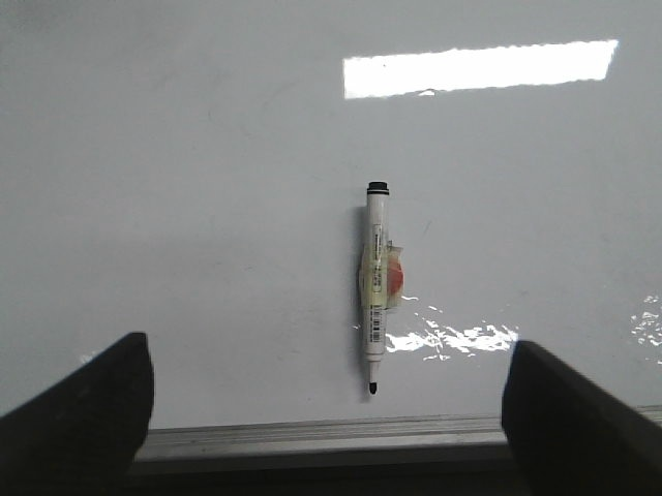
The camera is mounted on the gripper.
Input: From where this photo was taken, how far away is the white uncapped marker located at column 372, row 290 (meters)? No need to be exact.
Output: about 0.33m
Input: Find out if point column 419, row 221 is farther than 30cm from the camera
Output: yes
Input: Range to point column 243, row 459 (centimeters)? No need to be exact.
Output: about 33cm
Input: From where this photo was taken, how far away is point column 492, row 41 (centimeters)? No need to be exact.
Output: about 38cm
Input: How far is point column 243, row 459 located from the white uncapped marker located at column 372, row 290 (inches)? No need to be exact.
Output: about 5in
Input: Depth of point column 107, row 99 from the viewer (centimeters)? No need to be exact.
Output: about 37cm
